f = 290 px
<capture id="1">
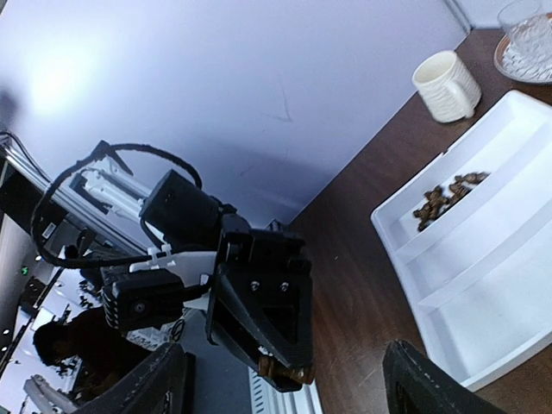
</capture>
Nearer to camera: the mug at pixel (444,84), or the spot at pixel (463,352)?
The spot at pixel (463,352).
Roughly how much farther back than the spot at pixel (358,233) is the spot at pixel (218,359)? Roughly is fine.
7 centimetres.
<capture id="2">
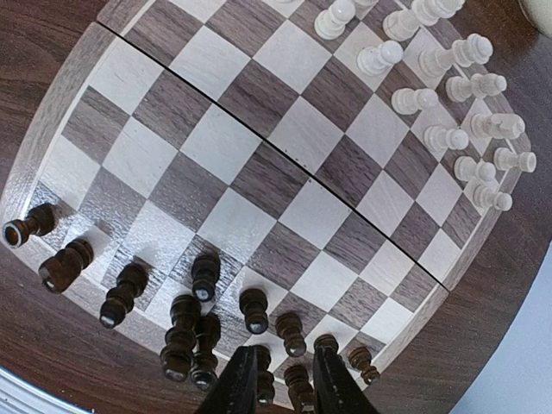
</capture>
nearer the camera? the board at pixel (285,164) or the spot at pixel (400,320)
The board at pixel (285,164).
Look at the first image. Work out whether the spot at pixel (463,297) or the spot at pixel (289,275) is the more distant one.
The spot at pixel (463,297).
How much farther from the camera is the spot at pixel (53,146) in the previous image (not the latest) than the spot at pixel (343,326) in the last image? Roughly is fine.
38 centimetres.
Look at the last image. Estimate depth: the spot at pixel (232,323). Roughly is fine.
16 centimetres.
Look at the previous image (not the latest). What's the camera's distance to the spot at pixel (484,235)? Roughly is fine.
27 centimetres.
